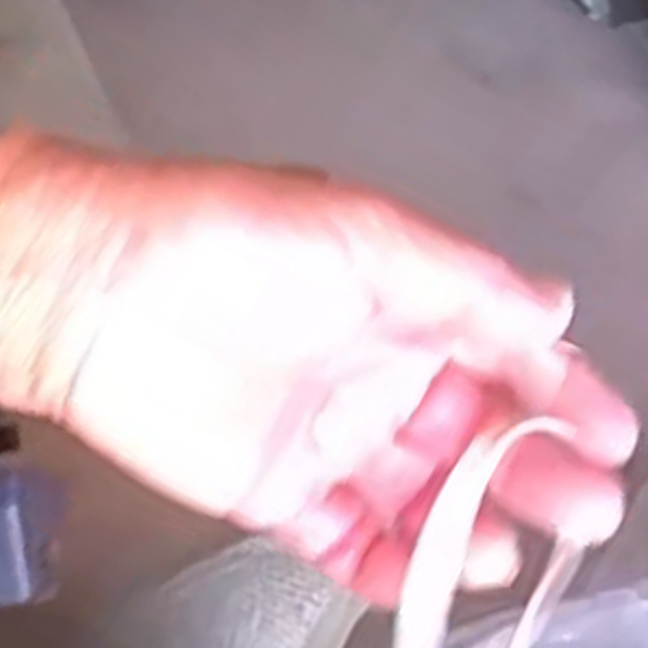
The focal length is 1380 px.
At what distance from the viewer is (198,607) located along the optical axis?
1.949 ft

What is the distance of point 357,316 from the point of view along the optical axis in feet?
0.947

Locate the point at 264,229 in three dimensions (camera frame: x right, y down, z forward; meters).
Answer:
(-0.012, -0.019, 0.280)

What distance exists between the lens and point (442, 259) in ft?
0.974

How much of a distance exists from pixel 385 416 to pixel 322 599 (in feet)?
0.972

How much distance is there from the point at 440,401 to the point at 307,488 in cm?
3.7

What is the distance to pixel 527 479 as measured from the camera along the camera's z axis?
0.997 ft

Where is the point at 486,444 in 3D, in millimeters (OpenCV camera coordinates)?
(36, 27, 304)

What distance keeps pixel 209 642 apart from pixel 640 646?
21.6cm

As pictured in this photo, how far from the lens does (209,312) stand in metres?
0.280

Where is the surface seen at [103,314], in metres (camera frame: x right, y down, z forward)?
(-0.044, -0.002, 0.277)

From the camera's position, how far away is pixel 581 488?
0.300m

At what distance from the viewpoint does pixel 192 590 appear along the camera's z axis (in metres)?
0.594

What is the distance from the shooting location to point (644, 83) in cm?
124.1

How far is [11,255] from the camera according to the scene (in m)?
0.276
